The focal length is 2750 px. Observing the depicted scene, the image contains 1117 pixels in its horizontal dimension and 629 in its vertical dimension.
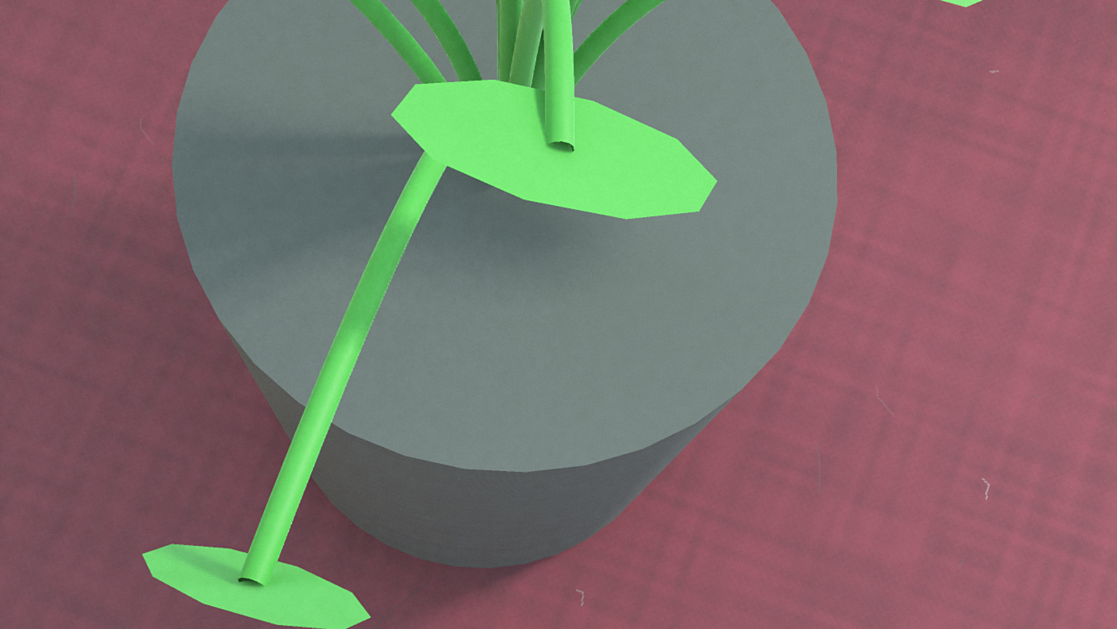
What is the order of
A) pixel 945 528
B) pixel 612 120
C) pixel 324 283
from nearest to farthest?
pixel 612 120, pixel 324 283, pixel 945 528

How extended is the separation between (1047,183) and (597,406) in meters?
0.195

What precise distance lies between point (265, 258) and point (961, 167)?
0.695 ft

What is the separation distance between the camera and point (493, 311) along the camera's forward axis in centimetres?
51.0

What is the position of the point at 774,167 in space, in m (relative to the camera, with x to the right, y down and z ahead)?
(0.041, -0.028, 0.526)

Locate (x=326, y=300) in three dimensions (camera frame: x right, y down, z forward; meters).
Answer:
(-0.043, -0.003, 0.508)

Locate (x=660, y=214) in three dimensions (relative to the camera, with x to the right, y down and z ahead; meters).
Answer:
(0.014, -0.013, 0.368)

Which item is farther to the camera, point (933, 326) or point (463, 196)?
point (933, 326)

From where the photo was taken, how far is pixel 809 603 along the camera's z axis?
0.612 meters

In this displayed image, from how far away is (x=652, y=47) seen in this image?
1.754 feet

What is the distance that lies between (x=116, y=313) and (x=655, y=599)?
139mm

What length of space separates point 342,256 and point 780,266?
82 millimetres

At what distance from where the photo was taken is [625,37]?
1.755 feet

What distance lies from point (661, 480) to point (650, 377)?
0.117 meters

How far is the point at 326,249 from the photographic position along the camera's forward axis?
513mm

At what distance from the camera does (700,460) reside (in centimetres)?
62.3

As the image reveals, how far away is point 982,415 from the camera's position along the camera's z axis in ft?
2.076

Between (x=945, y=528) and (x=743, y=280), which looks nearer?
(x=743, y=280)

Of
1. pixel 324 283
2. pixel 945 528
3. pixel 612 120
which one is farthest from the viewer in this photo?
pixel 945 528

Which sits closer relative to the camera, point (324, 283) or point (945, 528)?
point (324, 283)

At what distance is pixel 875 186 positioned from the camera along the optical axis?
2.146 ft

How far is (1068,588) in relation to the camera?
0.618 m

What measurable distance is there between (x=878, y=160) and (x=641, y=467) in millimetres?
156
